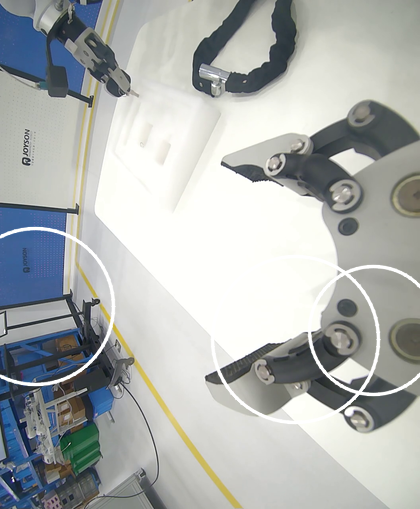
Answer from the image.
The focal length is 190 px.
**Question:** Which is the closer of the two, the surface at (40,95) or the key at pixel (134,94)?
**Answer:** key at pixel (134,94)

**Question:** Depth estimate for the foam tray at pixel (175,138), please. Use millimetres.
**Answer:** 333

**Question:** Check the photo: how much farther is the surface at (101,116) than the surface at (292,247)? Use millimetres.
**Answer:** 1774

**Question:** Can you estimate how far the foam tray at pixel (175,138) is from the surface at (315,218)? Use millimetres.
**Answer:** 278

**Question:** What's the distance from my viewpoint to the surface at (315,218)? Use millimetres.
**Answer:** 224

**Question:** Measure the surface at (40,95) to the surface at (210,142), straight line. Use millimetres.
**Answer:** 2959

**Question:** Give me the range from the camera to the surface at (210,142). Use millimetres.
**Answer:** 329

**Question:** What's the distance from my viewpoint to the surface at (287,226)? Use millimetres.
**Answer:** 246

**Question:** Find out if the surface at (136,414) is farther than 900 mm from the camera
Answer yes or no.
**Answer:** yes

